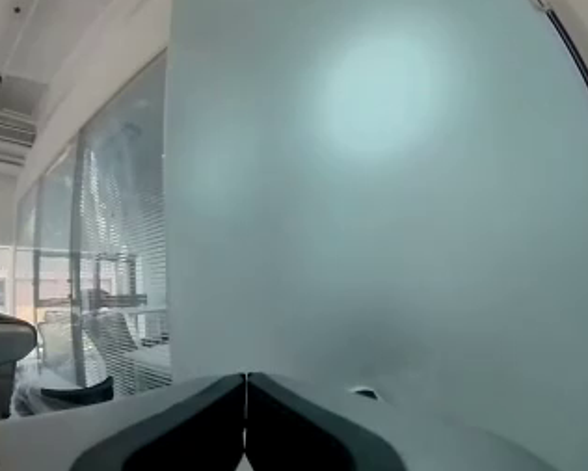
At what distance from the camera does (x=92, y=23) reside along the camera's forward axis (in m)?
1.832

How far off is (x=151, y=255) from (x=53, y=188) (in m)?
1.609

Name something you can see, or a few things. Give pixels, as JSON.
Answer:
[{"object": "door", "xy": [402, 144]}]

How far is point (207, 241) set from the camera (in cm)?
17.3

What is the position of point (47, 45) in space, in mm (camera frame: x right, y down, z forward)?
(-2380, -1934, 1822)

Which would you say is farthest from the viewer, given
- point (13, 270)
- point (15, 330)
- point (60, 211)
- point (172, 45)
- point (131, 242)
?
point (13, 270)

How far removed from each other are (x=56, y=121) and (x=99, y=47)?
85.1 centimetres

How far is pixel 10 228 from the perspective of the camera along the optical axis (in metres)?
2.500

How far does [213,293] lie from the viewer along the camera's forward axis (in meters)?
0.169

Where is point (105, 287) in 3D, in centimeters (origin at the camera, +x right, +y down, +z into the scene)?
(-94.7, 26.8, 121.0)

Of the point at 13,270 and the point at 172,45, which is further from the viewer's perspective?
the point at 13,270

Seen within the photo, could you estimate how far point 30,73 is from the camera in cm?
202.6

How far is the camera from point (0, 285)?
229.7 centimetres

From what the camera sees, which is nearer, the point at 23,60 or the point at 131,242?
the point at 131,242

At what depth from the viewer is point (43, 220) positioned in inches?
71.61

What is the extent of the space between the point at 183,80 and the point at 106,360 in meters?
1.507

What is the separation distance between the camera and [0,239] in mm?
2379

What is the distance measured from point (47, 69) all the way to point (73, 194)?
2.052 meters
